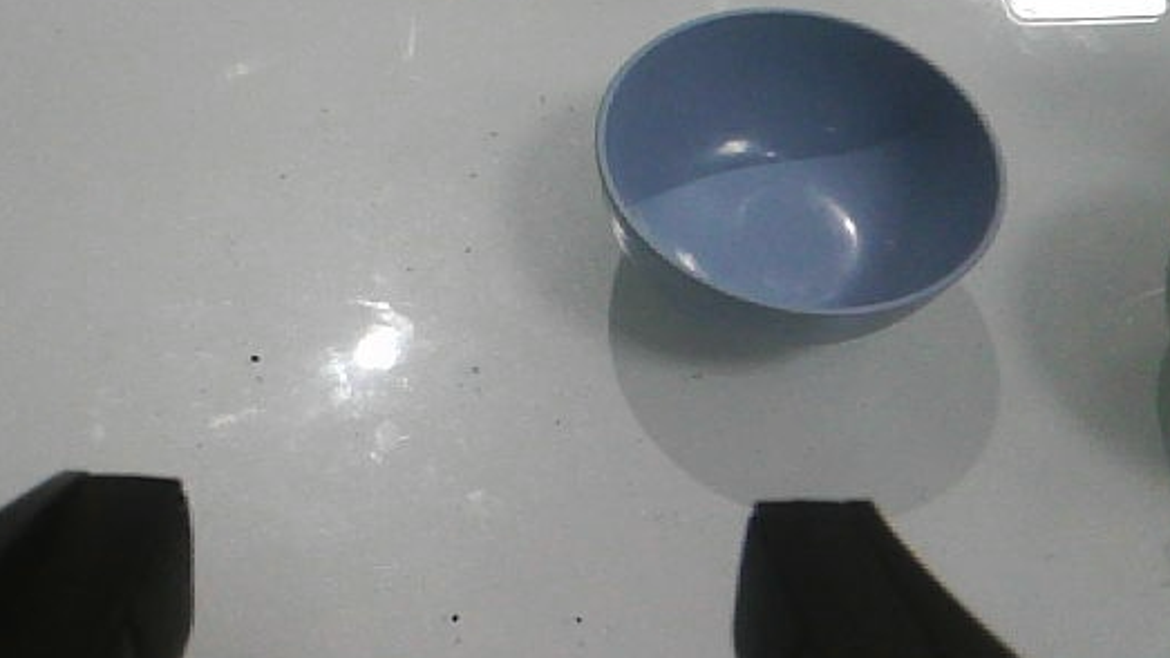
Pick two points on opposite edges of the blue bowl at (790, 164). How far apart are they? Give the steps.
True size ≈ 13.1 cm
Edge pixels: (600, 164), (998, 164)
Size in pixels = 998 − 600 = 398 px
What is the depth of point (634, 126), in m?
0.401
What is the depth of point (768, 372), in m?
0.385
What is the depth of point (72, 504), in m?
0.104
